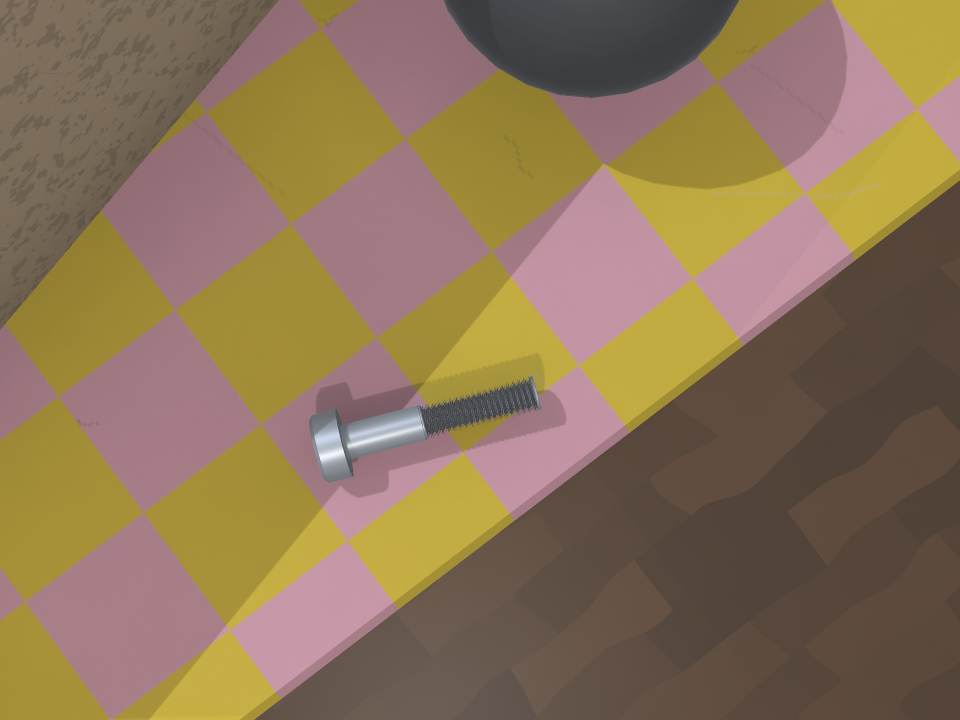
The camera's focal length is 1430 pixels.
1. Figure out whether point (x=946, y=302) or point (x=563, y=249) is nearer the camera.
point (x=563, y=249)
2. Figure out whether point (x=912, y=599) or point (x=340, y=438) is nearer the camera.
point (x=340, y=438)
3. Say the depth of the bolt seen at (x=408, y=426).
30.7 centimetres
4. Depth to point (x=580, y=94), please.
29.4 centimetres
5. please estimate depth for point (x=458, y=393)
31.9 centimetres
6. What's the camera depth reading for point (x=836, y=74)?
32.5 centimetres
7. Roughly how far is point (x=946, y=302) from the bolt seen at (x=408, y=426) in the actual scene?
73.6 centimetres
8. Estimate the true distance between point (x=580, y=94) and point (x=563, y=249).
4.1 centimetres
